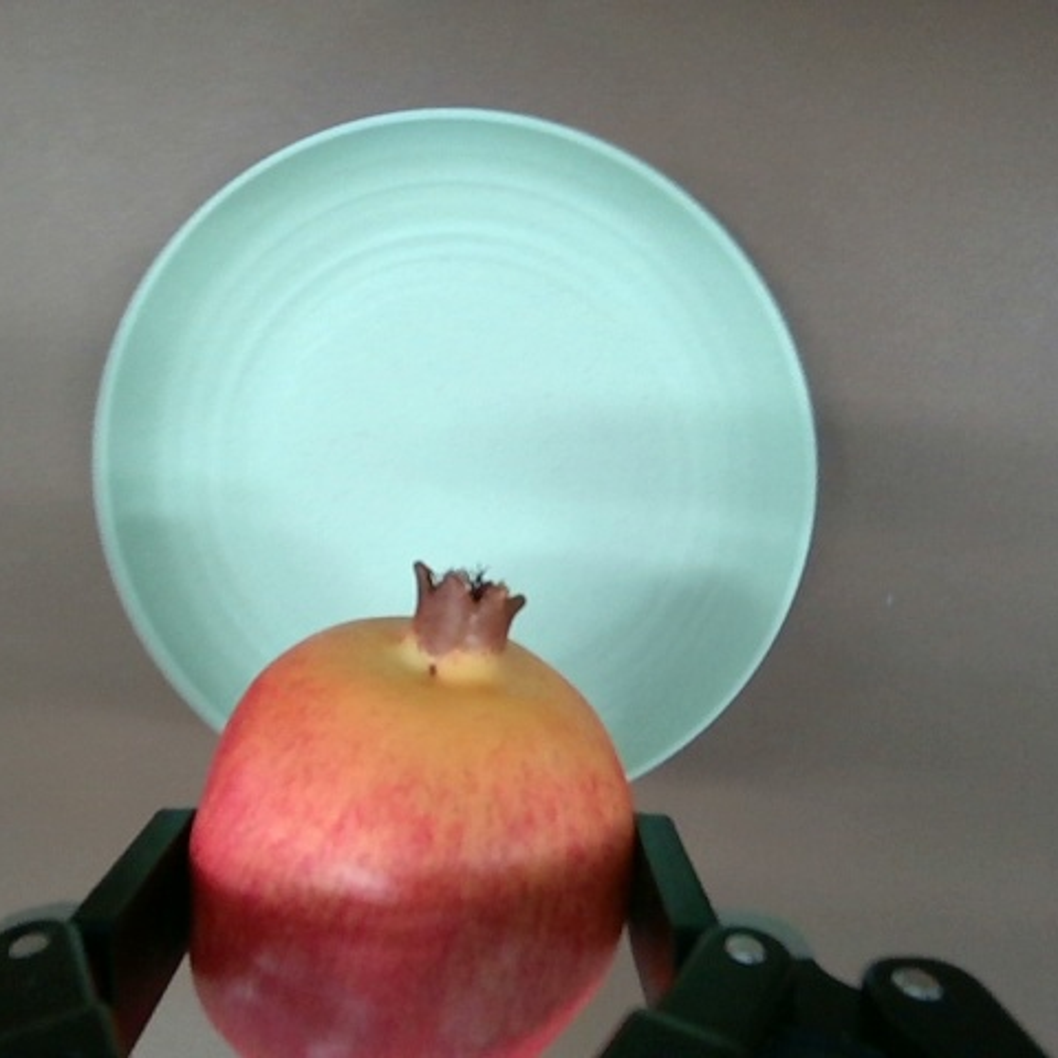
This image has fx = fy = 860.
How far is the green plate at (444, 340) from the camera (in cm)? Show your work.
True size ≈ 22.3 cm
Edge pixels: (102, 389), (813, 472)
Size in the image = sqrt((813 - 102)^2 + (472 - 389)^2) = 716 px
Depth = focal length * true size / size in the image = 860 * 22.3 / 716 = 26.8 cm
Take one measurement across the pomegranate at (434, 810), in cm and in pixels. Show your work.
True size ≈ 6.8 cm
Edge pixels: (199, 810), (631, 810)
Size in the image = 631 - 199 = 432 px
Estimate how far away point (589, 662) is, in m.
0.302
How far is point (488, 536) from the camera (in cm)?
29.4
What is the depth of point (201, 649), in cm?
29.7
